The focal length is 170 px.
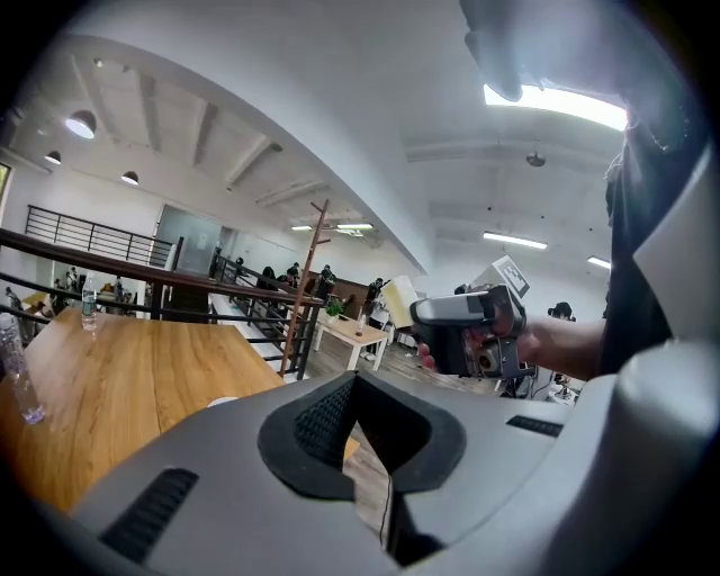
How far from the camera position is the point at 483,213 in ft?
8.863

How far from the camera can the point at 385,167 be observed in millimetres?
1818

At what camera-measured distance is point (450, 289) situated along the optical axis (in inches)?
146.03

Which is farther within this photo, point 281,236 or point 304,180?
point 281,236

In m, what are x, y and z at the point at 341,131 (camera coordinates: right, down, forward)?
(-0.134, -1.434, 1.227)

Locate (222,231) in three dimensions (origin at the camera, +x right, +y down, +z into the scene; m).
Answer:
(-4.429, -1.866, 4.625)

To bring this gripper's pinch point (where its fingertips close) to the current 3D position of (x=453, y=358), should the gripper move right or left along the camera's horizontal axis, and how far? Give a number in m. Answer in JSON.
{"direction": "right", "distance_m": 0.121}

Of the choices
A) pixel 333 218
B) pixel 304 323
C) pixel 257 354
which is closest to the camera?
pixel 257 354

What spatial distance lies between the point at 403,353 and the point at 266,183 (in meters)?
5.659

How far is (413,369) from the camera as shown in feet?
9.461

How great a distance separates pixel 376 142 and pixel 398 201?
847mm

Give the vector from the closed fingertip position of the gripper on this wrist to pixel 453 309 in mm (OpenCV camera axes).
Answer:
(92, -30, 49)

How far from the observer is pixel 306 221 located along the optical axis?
546.1cm

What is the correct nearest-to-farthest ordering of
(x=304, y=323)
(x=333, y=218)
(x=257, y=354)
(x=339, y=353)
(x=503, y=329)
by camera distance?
(x=503, y=329) < (x=257, y=354) < (x=304, y=323) < (x=339, y=353) < (x=333, y=218)

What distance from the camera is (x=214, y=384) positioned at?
42.1cm

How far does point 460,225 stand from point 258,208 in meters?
6.103

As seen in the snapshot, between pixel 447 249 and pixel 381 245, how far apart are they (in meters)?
1.798

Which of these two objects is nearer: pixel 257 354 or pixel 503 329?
pixel 503 329

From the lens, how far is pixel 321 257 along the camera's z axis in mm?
5751

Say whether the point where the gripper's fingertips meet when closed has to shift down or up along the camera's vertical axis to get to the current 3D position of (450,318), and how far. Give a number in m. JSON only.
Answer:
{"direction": "up", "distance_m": 0.022}

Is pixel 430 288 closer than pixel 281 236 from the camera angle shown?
Yes

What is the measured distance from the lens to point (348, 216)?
4421 millimetres

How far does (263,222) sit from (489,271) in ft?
21.707

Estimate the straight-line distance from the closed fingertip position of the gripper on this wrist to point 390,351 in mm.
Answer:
3864

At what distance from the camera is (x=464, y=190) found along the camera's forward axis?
239.2cm

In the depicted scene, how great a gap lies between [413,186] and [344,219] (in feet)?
8.163

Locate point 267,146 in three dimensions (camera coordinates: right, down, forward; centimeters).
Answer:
(-172.9, -274.3, 252.0)
